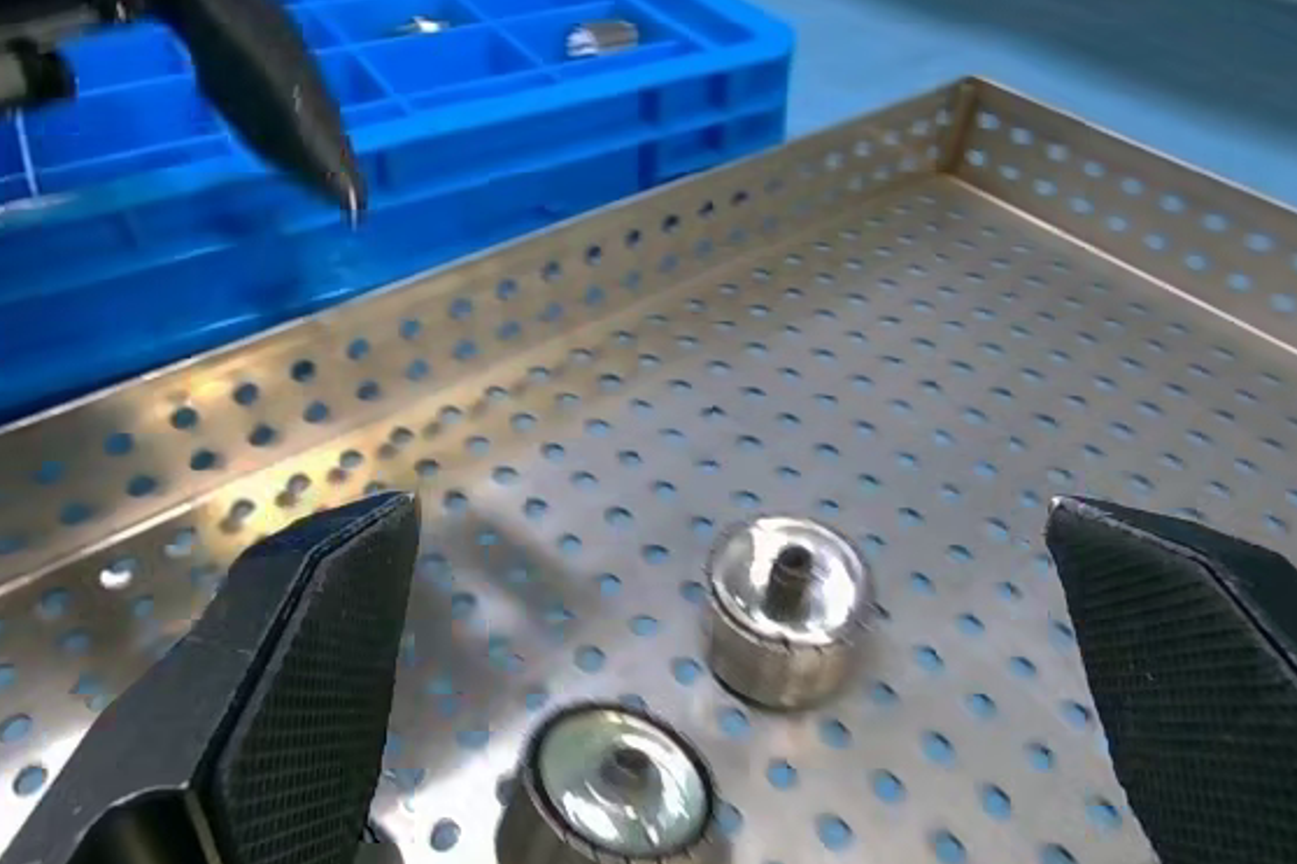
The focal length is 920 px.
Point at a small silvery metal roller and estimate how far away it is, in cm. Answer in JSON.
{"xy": [790, 585], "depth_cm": 18.4}
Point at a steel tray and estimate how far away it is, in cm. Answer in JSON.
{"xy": [951, 310], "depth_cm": 29.4}
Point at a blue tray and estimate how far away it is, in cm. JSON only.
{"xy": [96, 236], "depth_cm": 22.4}
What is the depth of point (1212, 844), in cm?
7.2
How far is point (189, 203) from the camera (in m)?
0.231
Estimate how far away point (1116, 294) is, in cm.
30.4
